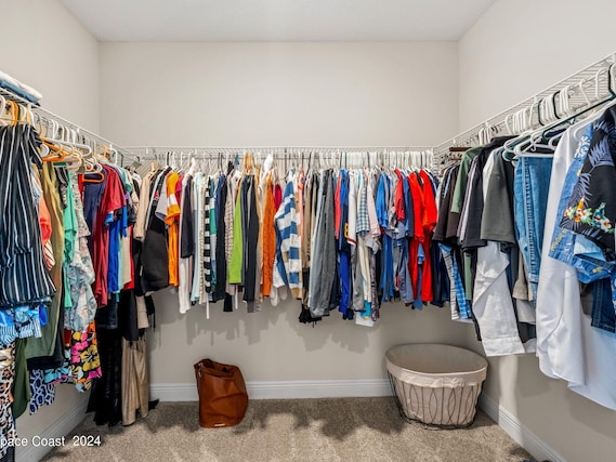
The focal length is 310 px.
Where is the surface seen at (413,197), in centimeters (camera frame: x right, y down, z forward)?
(62, -20, 189)

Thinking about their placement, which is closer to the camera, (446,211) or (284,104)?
(446,211)

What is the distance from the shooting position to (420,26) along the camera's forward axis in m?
2.36

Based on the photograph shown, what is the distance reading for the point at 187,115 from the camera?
95.4 inches

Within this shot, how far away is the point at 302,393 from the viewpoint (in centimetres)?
241

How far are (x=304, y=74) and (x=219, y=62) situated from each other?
0.68m

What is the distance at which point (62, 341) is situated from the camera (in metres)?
1.28

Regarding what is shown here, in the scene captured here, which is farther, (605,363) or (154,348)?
(154,348)

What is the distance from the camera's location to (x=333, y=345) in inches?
97.3

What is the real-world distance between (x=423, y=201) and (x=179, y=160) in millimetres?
1734

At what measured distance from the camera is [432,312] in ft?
8.27

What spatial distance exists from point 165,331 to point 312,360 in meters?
1.17

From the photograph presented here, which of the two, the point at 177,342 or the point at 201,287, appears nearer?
the point at 201,287

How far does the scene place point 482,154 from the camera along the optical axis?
148 cm

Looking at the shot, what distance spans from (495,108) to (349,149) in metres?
1.00

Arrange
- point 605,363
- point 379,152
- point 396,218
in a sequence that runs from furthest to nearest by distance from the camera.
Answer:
point 379,152, point 396,218, point 605,363

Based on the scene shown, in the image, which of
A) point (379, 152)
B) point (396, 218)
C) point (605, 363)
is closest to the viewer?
point (605, 363)

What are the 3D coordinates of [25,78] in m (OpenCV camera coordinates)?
(-1.60, -0.86, 1.69)

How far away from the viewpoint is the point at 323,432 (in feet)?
6.52

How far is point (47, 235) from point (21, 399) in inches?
25.3

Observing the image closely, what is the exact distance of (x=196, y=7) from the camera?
81.0 inches

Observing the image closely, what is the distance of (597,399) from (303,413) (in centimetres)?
167

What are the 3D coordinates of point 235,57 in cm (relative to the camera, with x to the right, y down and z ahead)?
(-58, -137, 244)
